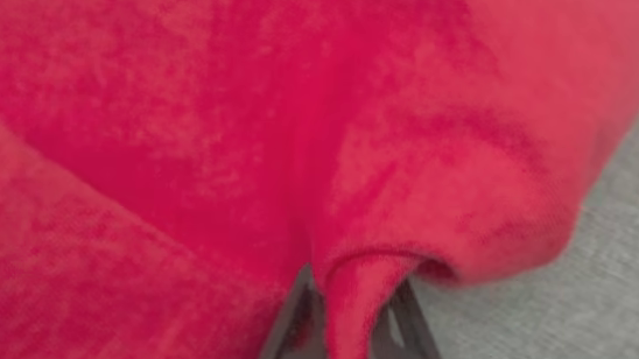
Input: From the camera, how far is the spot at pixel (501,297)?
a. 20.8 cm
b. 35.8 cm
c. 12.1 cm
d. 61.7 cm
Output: c.
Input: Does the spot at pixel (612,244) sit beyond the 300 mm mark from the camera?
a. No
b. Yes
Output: a.
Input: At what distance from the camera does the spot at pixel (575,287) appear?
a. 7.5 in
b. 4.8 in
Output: b.
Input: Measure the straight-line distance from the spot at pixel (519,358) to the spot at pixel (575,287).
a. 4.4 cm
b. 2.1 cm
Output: b.
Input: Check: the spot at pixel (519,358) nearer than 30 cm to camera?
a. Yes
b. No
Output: a.
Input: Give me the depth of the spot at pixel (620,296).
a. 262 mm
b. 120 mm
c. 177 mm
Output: b.
